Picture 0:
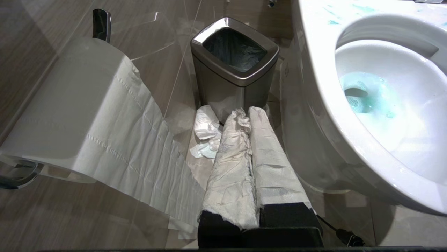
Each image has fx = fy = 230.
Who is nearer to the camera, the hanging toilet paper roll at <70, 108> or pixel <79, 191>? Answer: hanging toilet paper roll at <70, 108>
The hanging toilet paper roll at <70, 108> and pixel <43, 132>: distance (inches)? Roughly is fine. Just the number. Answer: 1
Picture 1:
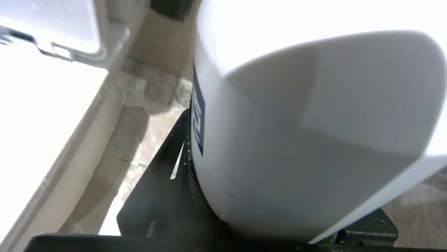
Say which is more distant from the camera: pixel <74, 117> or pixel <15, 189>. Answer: pixel <74, 117>
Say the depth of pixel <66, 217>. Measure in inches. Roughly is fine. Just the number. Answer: 22
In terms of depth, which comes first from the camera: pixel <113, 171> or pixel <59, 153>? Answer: pixel <59, 153>
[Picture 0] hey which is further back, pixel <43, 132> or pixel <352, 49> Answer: pixel <352, 49>
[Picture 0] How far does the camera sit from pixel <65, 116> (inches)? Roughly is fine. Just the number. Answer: 6
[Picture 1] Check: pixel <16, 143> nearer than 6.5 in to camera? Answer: no
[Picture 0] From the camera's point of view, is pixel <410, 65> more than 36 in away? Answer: no
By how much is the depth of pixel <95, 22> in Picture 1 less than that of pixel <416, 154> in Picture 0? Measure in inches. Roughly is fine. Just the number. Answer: 7
